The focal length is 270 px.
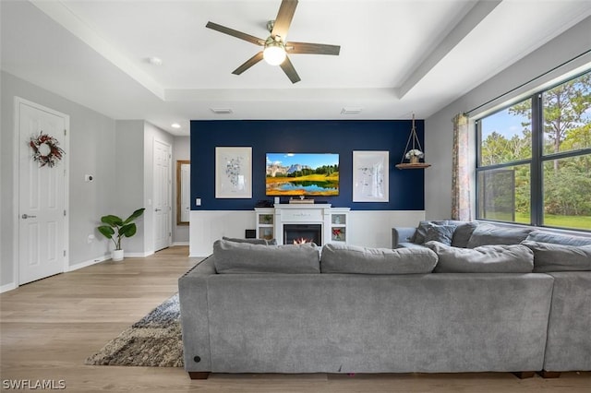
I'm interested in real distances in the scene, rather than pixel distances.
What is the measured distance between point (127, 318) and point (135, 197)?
11.0ft

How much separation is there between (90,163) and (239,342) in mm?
4834

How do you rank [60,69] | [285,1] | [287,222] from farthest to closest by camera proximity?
[287,222], [60,69], [285,1]

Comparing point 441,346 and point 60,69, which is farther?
point 60,69

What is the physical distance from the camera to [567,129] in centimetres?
270

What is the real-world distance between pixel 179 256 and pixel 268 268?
14.1 ft

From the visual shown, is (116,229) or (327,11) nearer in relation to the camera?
(327,11)

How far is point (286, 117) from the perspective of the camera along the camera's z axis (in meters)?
5.30

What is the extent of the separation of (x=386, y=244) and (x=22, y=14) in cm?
574

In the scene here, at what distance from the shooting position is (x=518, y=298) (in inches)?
64.8

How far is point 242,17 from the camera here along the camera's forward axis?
8.78 ft

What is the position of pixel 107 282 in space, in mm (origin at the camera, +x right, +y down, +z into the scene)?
(-2613, 1200, 3785)

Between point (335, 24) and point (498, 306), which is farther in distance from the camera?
point (335, 24)

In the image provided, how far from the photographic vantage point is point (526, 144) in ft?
10.4

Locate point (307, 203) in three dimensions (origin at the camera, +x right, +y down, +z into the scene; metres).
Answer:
(0.22, 0.13, 5.11)

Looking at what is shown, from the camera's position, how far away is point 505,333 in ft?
5.48

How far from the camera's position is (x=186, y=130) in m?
6.28

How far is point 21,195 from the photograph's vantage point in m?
3.61

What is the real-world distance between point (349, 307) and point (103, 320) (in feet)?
7.99

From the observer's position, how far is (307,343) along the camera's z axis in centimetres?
169

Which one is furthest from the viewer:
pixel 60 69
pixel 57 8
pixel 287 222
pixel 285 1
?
pixel 287 222

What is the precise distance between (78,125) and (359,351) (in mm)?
5446

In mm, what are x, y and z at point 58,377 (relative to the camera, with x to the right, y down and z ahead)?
(-1571, 1204, 1806)
